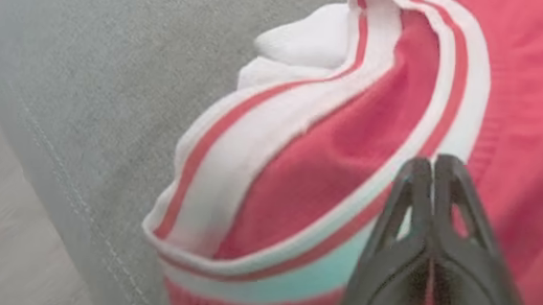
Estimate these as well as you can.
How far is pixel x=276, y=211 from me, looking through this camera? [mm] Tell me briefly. Measured from the camera, pixel x=276, y=211 is 138 millimeters away.
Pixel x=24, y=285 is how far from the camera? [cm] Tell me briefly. The camera sees pixel x=24, y=285 at a depth of 80.1 centimeters.
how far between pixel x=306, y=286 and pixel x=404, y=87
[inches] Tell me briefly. The 3D distance between pixel x=306, y=286 and pixel x=404, y=87 comes to 2.4 inches.
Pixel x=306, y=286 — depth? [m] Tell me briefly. The z-distance from the camera to pixel x=306, y=286 is 0.127 meters.
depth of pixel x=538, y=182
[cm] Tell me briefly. The camera is separated from pixel x=538, y=182 by 10.0 centimeters.
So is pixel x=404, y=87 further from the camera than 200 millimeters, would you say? No.
